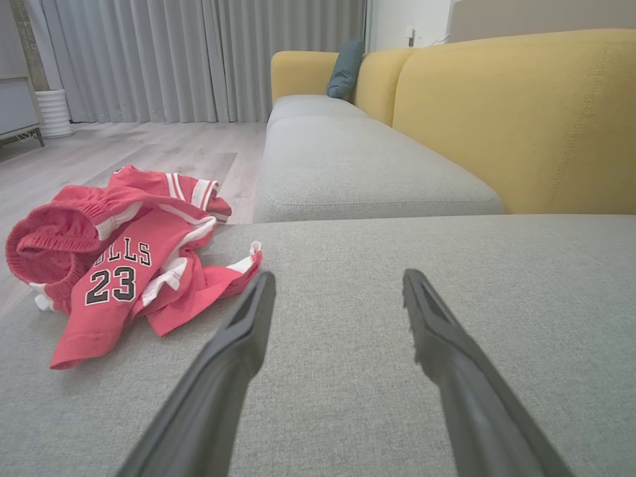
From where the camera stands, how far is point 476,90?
0.89 meters

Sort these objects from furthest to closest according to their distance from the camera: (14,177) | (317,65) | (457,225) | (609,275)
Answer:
1. (317,65)
2. (14,177)
3. (457,225)
4. (609,275)

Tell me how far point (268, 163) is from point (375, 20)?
2.74 m

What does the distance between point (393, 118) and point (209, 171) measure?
109.4 cm

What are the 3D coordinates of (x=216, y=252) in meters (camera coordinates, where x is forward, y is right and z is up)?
(0.396, -0.121, -0.017)

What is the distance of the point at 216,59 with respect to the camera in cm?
338.2

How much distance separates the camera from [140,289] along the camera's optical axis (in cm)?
27.4

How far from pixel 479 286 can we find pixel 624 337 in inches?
4.96

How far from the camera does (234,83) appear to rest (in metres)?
3.52

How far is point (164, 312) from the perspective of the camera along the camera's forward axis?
274 millimetres

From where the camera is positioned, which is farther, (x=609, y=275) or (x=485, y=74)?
(x=485, y=74)

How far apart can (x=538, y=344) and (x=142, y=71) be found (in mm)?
4051

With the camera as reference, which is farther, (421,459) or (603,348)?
(603,348)

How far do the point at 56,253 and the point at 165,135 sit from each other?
119.07 inches

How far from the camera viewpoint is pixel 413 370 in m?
0.23

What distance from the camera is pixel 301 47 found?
3.43 metres

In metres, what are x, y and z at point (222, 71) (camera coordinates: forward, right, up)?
(3.440, -0.983, 1.719)

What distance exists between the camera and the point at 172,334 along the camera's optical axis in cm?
27.2

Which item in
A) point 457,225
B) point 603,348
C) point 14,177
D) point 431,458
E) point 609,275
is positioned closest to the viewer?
point 431,458

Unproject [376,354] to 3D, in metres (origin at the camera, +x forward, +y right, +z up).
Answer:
(0.247, 0.046, -0.091)

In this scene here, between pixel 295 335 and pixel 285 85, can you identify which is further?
pixel 285 85

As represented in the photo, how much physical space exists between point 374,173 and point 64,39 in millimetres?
3938

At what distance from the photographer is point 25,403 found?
223 millimetres
